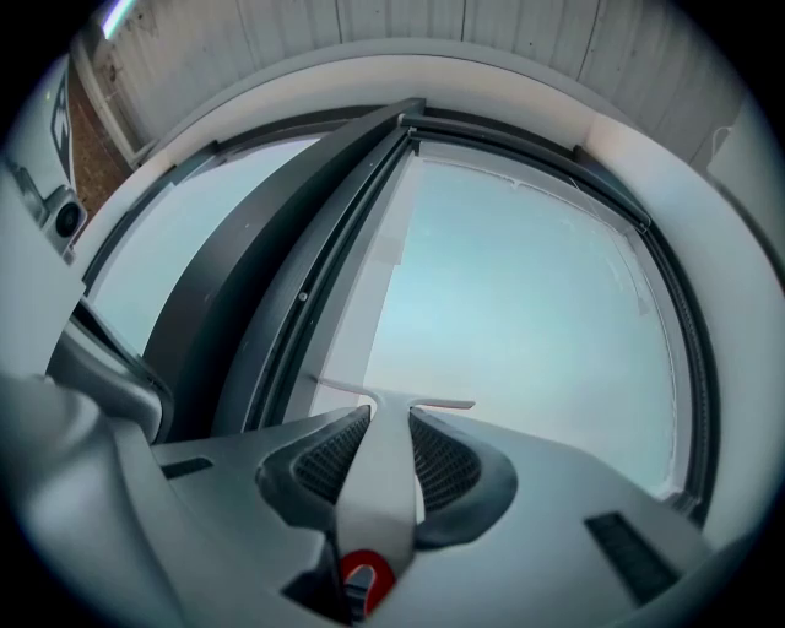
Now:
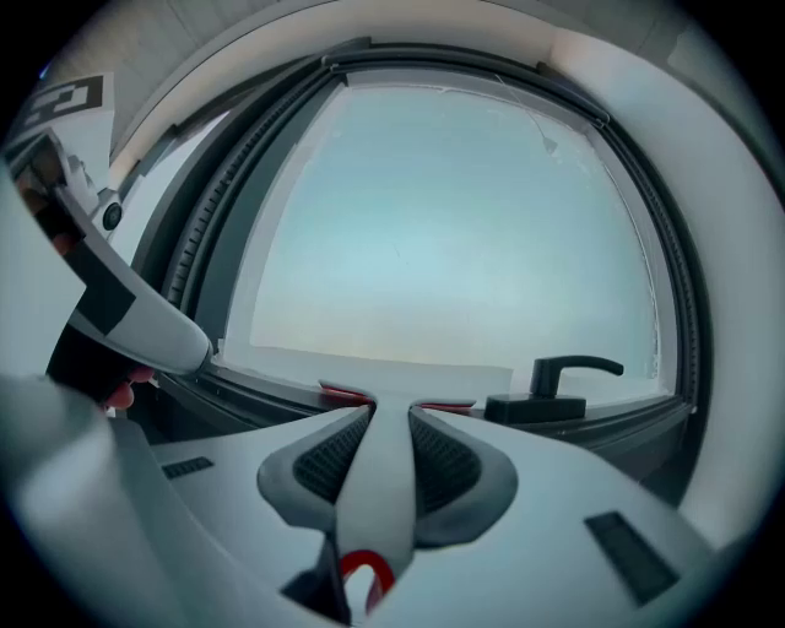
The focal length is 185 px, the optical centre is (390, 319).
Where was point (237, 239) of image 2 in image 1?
[310, 383]
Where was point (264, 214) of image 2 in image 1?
[341, 336]
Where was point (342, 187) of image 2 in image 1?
[451, 324]
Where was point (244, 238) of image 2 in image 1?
[317, 375]
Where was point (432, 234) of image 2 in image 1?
[544, 405]
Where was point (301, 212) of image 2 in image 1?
[400, 353]
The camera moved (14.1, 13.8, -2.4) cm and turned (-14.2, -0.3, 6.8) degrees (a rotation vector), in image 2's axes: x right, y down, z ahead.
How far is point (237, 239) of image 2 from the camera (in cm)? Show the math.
Same point in image 1: (310, 383)
Lens distortion: too large to triangulate
Depth by eye ≈ 20.2 cm
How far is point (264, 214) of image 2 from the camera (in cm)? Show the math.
Same point in image 1: (341, 336)
Lens distortion: too large to triangulate
Depth by eye ≈ 23.4 cm
